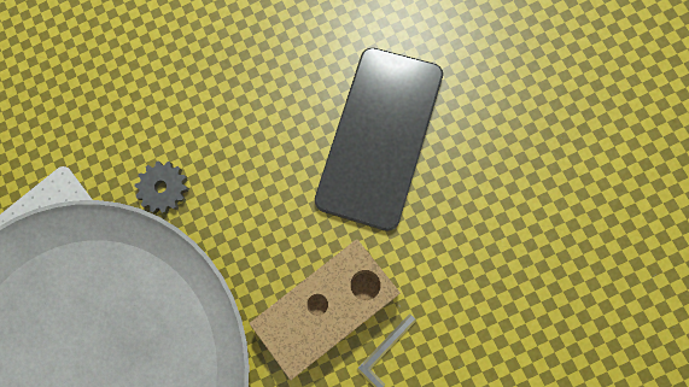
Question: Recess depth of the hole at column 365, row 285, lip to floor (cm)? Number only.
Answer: 3.0

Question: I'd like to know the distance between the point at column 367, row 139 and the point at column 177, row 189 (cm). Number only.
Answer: 16.3

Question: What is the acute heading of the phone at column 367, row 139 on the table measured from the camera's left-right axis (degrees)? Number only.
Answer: 73

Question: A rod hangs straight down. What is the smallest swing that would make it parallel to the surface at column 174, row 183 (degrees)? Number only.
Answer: 90

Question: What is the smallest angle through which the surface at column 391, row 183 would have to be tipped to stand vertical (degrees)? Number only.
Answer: 90

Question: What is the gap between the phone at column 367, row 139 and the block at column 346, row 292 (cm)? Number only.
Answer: 1.6

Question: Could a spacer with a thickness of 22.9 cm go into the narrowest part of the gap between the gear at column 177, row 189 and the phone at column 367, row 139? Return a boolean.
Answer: false

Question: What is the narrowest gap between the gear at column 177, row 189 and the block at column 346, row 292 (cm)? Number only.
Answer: 11.6

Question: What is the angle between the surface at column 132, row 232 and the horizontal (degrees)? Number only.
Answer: 36

